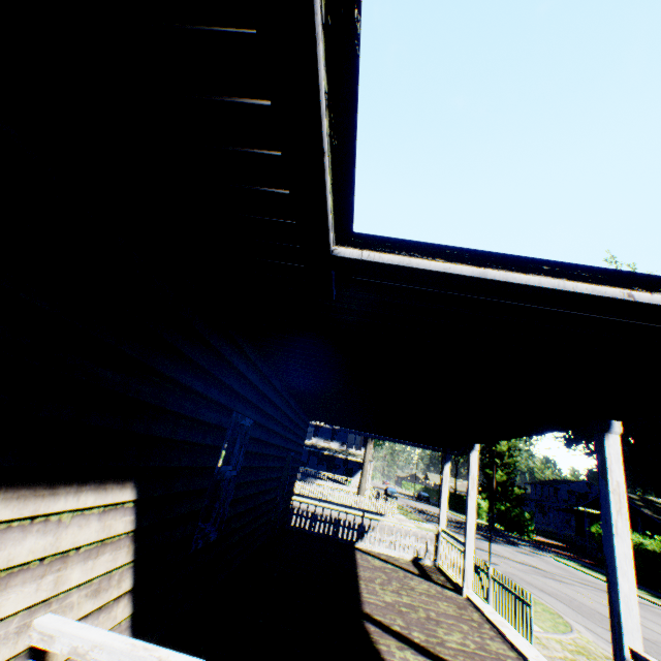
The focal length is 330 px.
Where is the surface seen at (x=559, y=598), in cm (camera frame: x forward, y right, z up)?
(1384, 958, -1122)

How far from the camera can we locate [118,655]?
1772 mm

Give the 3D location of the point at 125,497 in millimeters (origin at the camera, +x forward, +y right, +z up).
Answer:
(2434, -1510, -1228)

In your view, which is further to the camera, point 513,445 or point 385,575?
point 513,445

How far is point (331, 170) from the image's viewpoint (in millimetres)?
1521

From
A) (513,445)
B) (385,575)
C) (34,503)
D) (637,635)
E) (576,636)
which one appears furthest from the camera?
(513,445)

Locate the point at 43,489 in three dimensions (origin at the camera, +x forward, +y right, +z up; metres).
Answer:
(1.75, -1.52, -0.84)

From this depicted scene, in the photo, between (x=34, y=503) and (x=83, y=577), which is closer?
(x=34, y=503)

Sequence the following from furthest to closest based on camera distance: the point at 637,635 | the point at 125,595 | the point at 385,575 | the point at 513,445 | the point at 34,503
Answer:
the point at 513,445
the point at 385,575
the point at 637,635
the point at 125,595
the point at 34,503

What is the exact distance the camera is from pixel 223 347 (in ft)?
12.0

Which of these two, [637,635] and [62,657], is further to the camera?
[637,635]

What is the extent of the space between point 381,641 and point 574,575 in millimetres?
23521

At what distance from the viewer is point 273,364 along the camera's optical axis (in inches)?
214

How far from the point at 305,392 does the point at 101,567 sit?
5066 millimetres

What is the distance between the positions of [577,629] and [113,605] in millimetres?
14424

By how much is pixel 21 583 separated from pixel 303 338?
2.84m

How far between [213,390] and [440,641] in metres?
5.47

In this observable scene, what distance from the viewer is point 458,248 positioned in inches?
74.6

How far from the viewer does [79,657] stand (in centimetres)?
178

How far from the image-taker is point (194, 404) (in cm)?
323

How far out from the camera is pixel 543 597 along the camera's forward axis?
529 inches

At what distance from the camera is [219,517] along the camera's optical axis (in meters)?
4.62

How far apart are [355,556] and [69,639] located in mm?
8963
